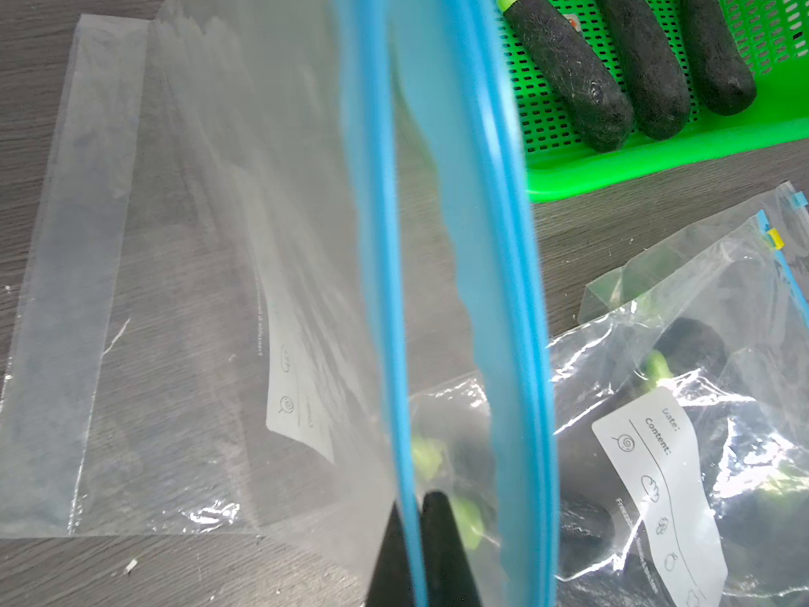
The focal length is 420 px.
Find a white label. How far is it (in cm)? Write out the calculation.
Pixel: (644, 433)
Edge pixels: (630, 402), (720, 595)
Size in the image = sqrt((720 - 630)^2 + (595 - 402)^2) = 213 px
True size: about 12.5 cm
Distance from the camera = focal length * true size / size in the image = 420 * 12.5 / 213 = 24.6 cm
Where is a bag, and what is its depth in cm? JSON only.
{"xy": [731, 405], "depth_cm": 26.0}
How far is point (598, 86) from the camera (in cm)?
29.6
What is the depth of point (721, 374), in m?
0.262
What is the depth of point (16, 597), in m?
0.206
